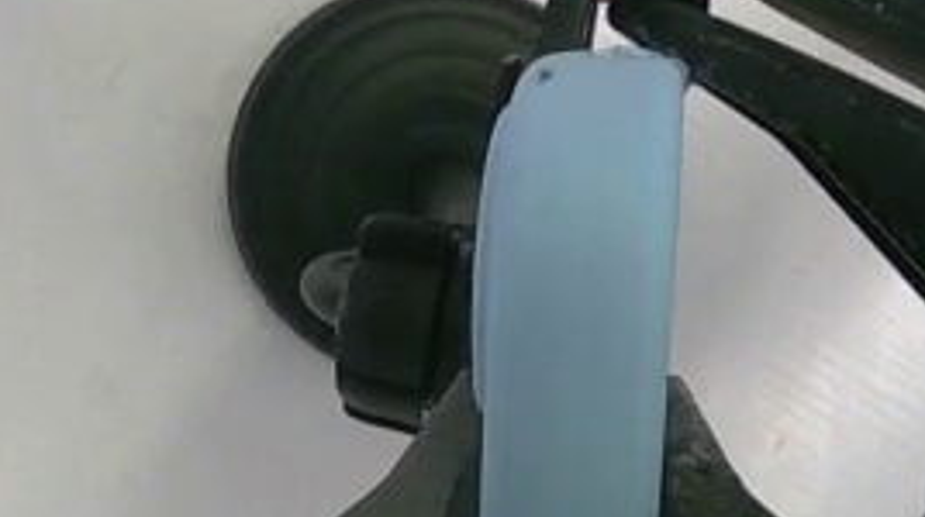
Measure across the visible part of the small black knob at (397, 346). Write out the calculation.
True size ≈ 2.7 cm
Edge pixels: (383, 427), (420, 220)
Apparent size = sqrt((420 - 383)^2 + (427 - 220)^2) = 210 px
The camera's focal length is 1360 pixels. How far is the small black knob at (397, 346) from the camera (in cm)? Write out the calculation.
Depth = focal length * true size / apparent size = 1360 * 2.7 / 210 = 17.5 cm
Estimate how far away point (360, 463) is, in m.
0.374
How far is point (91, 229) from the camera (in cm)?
35.9
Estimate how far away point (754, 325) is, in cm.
38.9
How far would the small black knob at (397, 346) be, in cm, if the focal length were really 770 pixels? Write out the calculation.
Depth = focal length * true size / apparent size = 770 * 2.7 / 210 = 9.9 cm
